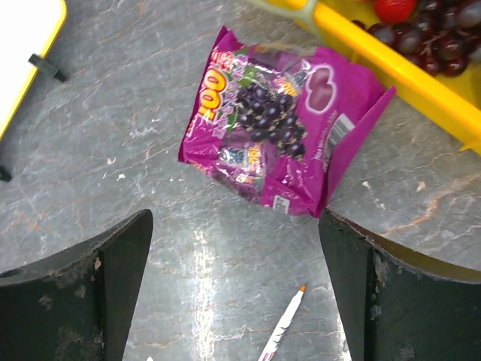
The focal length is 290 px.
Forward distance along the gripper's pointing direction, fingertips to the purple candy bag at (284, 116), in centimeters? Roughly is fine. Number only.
12
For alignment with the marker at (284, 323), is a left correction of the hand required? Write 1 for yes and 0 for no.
0
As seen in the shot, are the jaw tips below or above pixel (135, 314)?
above
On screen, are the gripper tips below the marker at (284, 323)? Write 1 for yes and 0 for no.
0
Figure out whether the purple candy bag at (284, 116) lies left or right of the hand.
right
